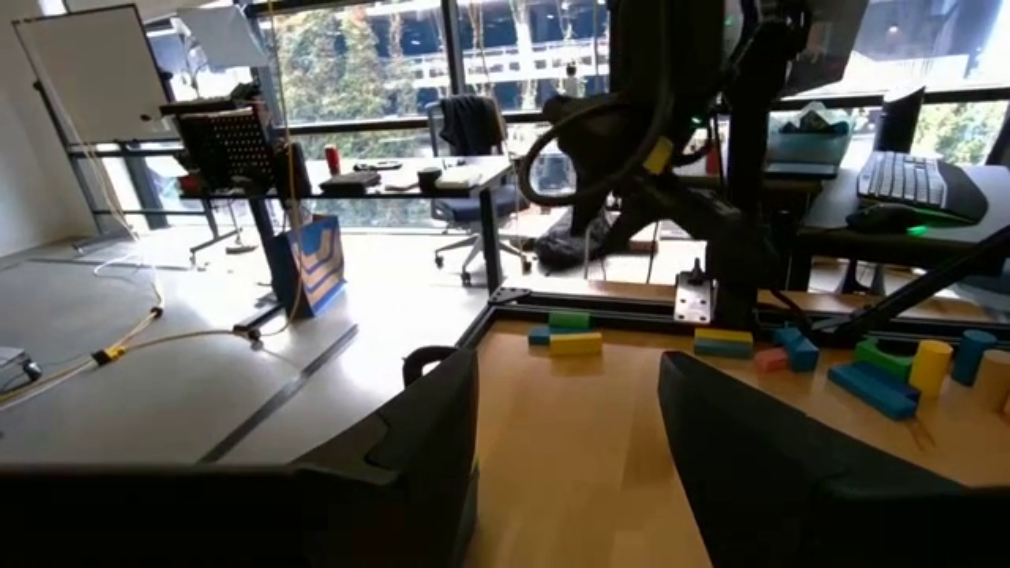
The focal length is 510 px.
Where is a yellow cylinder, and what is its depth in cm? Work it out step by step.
Location: (931, 363)
Opposite edges: (922, 392), (939, 341)
Size in pixels = √((939 - 922)² + (392 - 341)²) = 54 px
Physical size ≈ 6.1 cm
Depth = focal length × physical size / size in pixels = 510 × 6.1 / 54 = 57.6 cm
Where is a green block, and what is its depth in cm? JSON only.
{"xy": [895, 365], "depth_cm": 59.8}
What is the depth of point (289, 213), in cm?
271.8
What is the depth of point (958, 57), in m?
2.701
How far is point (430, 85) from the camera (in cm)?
348.1
